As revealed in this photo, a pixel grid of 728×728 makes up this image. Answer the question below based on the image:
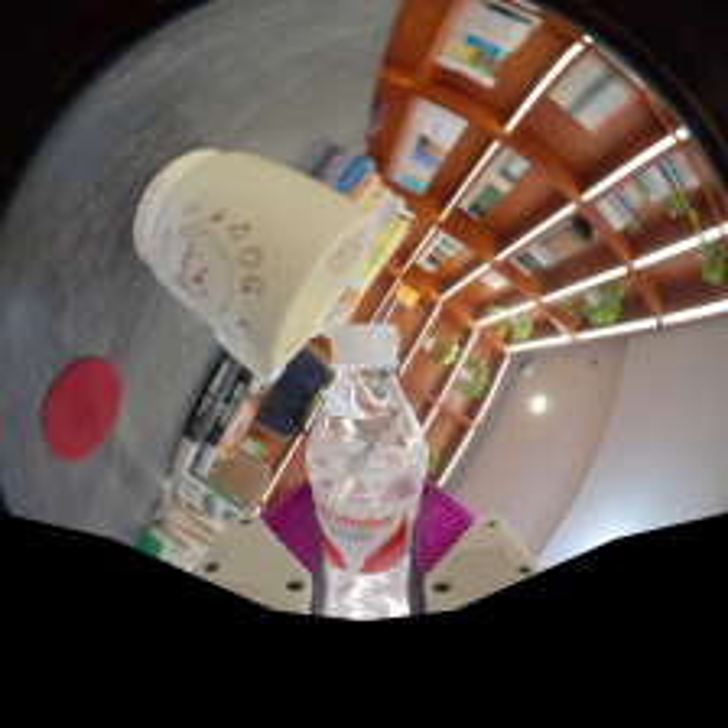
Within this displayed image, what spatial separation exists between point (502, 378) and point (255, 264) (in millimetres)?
2727

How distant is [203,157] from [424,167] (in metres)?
1.571

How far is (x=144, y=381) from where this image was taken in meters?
0.186

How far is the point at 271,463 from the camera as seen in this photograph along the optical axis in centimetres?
231.3

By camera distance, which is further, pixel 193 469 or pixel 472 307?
pixel 472 307

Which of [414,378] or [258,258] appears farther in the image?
[414,378]

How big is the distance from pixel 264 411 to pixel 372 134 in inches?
62.16

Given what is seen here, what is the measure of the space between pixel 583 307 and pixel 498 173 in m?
0.917

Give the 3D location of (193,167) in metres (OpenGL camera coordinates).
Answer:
(-0.083, 0.095, -0.092)

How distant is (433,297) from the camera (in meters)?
2.419

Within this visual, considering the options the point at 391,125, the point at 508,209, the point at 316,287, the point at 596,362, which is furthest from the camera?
the point at 596,362

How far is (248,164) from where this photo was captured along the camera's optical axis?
3.68 inches

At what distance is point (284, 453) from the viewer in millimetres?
2334

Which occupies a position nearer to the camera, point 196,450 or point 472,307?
point 196,450

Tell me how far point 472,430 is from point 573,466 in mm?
1089

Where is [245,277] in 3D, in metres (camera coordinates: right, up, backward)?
(-0.041, 0.029, -0.089)

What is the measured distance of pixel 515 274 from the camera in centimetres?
159.7

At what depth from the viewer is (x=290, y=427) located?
0.959 meters

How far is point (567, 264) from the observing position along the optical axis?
1.403 metres

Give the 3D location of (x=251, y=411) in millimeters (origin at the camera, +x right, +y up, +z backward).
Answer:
(-200, -85, -470)

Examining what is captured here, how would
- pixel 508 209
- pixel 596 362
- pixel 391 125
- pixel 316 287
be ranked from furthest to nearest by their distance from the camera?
pixel 596 362 > pixel 508 209 > pixel 391 125 > pixel 316 287

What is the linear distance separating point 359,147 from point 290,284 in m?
0.324

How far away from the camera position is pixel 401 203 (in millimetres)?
331
